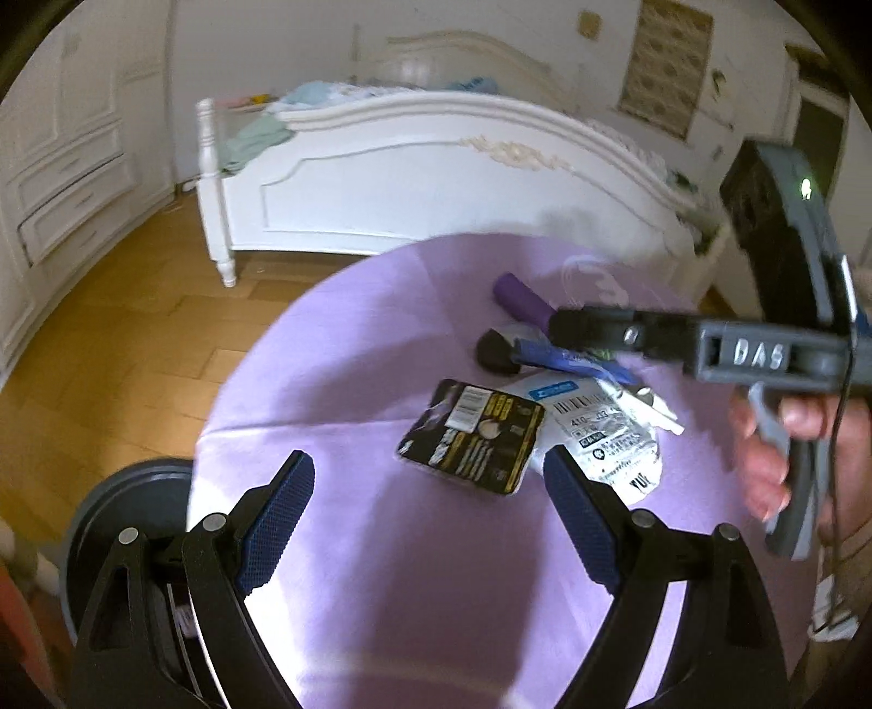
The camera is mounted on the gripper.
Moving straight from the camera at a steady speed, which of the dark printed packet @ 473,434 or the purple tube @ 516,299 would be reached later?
The purple tube.
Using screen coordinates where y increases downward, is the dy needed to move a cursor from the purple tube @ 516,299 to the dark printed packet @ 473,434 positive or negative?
Positive.
